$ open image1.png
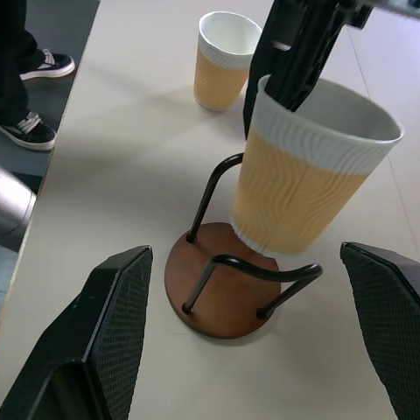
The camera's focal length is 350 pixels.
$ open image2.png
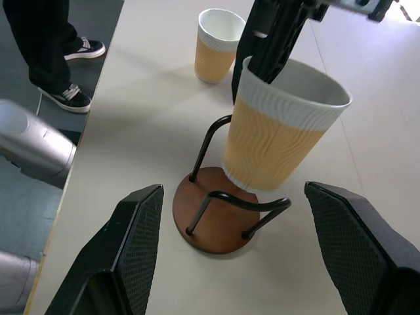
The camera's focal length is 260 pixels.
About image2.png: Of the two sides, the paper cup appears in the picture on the right.
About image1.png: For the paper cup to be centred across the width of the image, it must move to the left.
